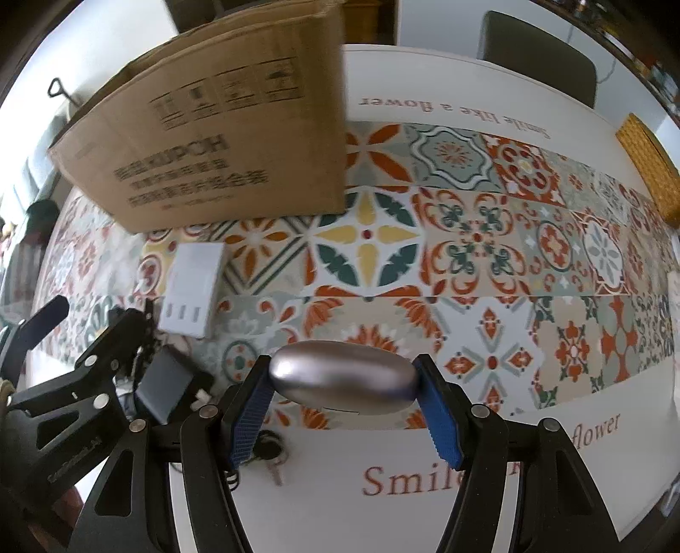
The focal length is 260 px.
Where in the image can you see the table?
[468,81]

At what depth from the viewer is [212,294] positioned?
174mm

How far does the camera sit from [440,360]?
0.545 feet

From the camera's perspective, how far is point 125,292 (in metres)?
0.199

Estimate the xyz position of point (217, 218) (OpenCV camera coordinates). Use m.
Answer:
(-0.107, -0.063, 0.197)

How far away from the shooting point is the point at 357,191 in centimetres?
21.1

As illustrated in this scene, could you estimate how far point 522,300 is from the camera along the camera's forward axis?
0.174m

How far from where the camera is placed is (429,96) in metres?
0.258

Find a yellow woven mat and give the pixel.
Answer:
(646, 166)

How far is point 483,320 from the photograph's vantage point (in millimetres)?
172

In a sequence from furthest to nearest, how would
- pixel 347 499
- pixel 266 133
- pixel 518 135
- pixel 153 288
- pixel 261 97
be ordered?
pixel 518 135, pixel 153 288, pixel 347 499, pixel 266 133, pixel 261 97

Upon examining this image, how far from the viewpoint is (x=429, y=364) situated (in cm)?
10.2

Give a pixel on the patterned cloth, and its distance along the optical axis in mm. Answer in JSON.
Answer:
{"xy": [476, 238], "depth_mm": 191}

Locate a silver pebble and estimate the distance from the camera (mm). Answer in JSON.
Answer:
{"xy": [343, 377], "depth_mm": 94}

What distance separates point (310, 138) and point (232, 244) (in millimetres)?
119

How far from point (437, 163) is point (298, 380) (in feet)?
0.740

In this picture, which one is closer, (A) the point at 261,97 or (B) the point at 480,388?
(A) the point at 261,97

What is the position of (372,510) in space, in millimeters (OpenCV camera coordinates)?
(20, 152, 136)

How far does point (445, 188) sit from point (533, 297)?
12.2 cm

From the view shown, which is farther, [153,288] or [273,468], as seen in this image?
[153,288]

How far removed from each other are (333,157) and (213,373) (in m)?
0.170
